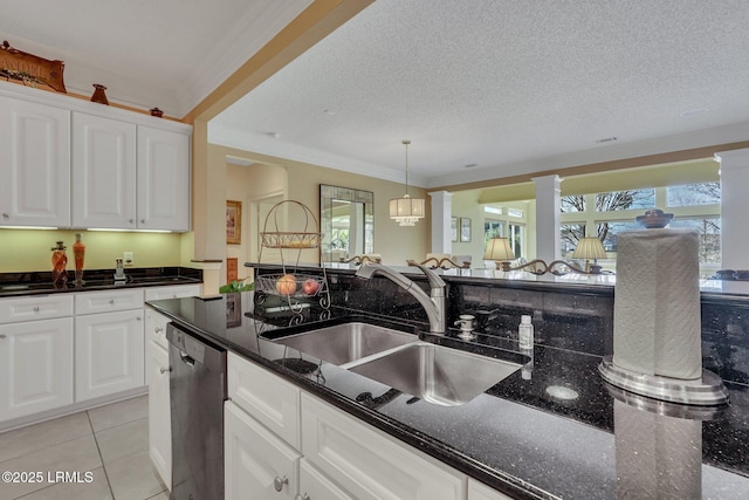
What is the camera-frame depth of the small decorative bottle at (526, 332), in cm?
102.0
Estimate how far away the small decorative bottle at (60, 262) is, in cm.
268.4
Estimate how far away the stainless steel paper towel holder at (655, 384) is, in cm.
66.8
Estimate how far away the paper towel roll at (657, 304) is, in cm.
68.8
